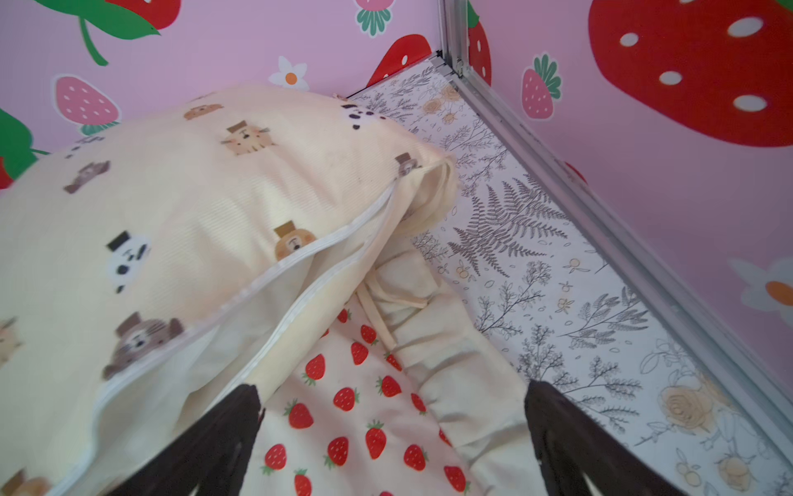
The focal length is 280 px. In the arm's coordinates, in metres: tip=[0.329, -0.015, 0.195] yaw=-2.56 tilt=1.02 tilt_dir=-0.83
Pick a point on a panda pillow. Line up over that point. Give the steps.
Panda pillow: at (172, 193)
Going straight down, the gripper lands at: (444, 416)
Error right in the picture ≈ -0.139 m
Error up in the picture ≈ 0.108 m
Picture right, in the arm's axes = (cos(yaw), sin(yaw)) = (cos(-2.56), sin(-2.56)) = (-0.836, -0.549)
Picture up, in the arm's axes = (-sin(yaw), cos(yaw)) = (0.549, -0.836)
Move = error right * picture right + error up * picture up = -0.139 * (-0.836, -0.549) + 0.108 * (0.549, -0.836) = (0.175, -0.014) m
Goal = tip + move = (0.329, -0.015) + (0.175, -0.014) = (0.504, -0.029) m
Distance to move = sqrt(0.175^2 + (-0.014)^2) = 0.176 m
Lined up to begin with (within 0.02 m)? 0.176 >= 0.02, so no
